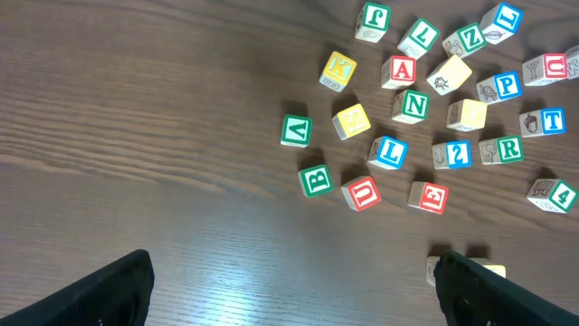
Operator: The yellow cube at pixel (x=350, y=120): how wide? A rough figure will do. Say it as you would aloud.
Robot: Four centimetres.
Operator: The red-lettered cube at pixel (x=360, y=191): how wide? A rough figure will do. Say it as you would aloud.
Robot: Three centimetres.
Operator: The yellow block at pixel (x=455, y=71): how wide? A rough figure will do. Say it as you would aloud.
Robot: Three centimetres.
